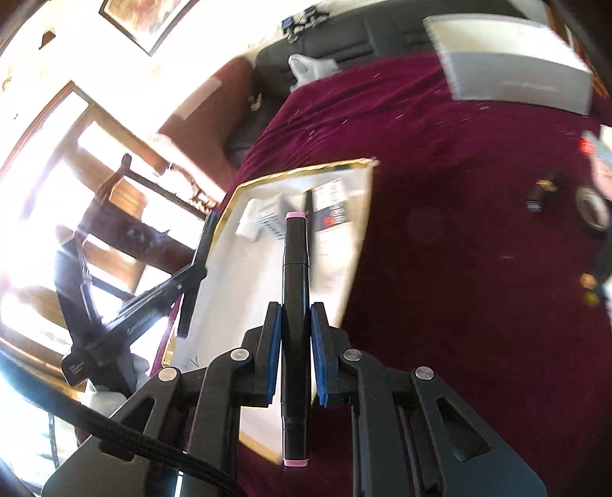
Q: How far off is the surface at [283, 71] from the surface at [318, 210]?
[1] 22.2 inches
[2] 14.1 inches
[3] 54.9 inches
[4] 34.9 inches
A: [3]
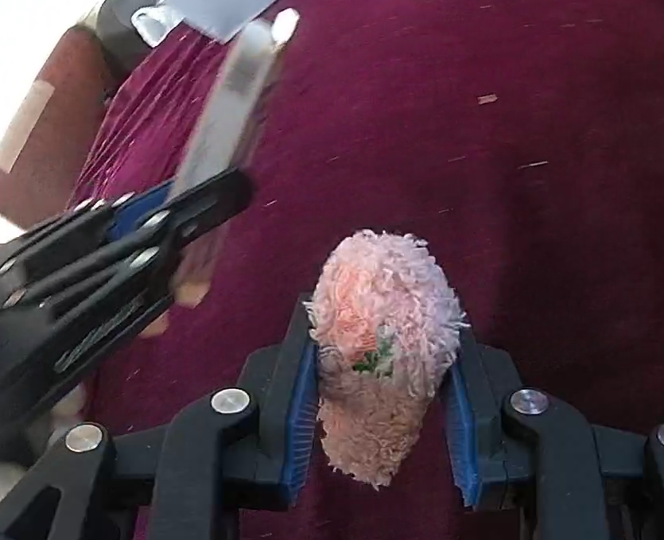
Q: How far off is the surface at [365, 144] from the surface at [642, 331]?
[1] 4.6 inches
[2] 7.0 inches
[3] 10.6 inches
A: [2]
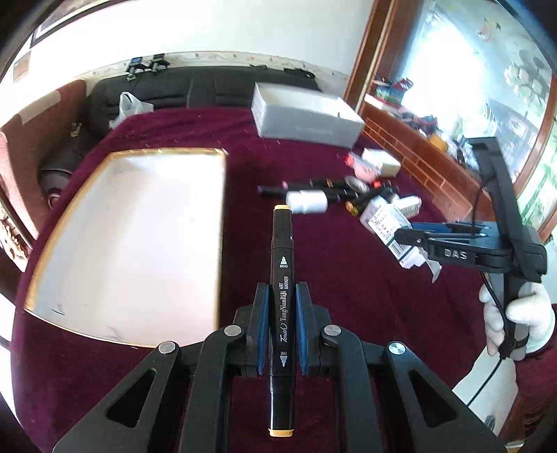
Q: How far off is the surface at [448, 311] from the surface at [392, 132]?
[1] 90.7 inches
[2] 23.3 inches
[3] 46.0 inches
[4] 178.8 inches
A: [3]
